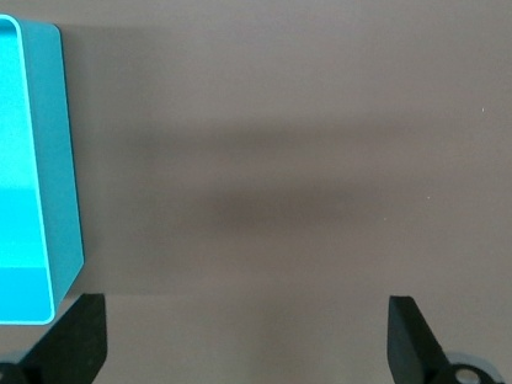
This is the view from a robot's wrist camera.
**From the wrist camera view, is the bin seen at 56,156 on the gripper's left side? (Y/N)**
Y.

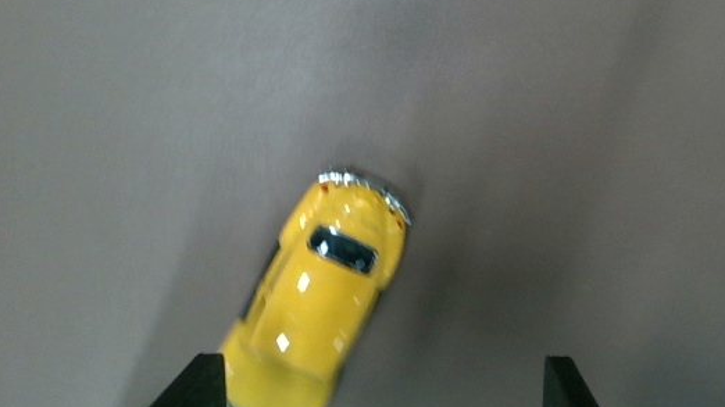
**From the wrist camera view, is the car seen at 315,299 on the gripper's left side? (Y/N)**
Y.

